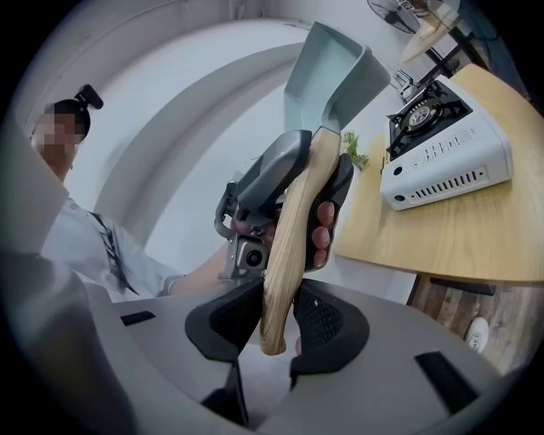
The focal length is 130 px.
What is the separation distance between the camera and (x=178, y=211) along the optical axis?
0.368 m

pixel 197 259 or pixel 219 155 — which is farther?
pixel 219 155

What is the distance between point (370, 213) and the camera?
334 millimetres

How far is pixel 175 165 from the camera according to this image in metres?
0.387

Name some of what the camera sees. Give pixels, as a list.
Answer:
- pan (332, 73)

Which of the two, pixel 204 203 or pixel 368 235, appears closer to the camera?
pixel 368 235

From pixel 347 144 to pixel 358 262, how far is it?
18.50 inches

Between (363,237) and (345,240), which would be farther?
(345,240)

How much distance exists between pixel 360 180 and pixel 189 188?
0.659 m

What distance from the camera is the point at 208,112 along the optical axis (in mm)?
435

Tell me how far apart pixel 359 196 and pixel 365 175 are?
112mm

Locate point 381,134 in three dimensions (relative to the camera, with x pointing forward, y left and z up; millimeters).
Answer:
(439, -496, 384)

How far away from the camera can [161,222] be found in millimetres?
353

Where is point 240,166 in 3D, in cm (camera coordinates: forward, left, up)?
(42.4, 12.4, 17.6)

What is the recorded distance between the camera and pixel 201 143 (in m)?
0.413

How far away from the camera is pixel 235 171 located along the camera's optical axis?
0.419 meters

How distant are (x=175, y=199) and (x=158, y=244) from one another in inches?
6.51

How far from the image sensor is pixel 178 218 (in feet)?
1.197
